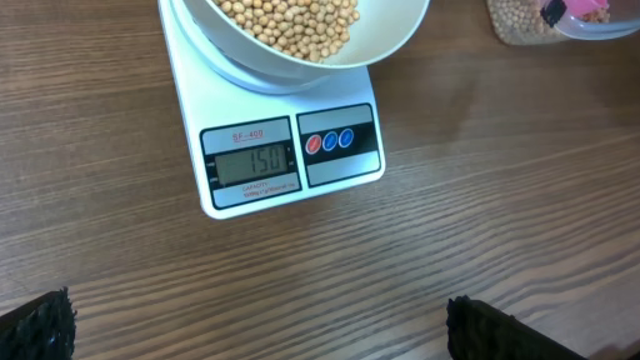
The scale @ (285, 134) sits 29 cm from the camera.
To bring the tool in line with the scale @ (285, 134), nudge it right.
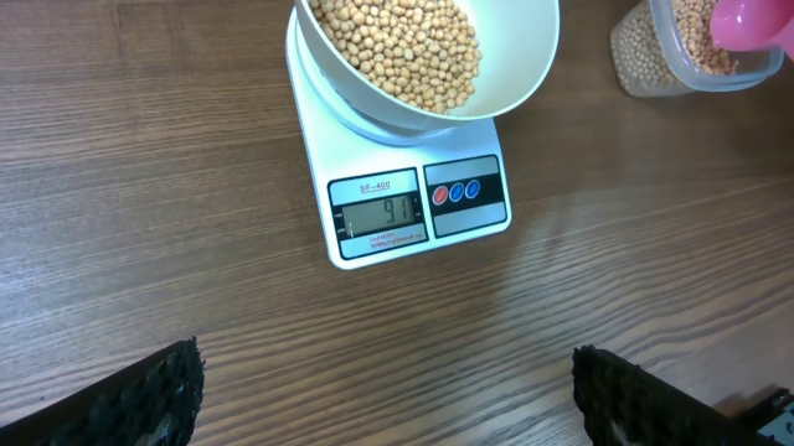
The smooth white bowl @ (516, 24) sits 28 cm from the camera.
To bring the tool in line with the scale @ (412, 185), nudge it right.
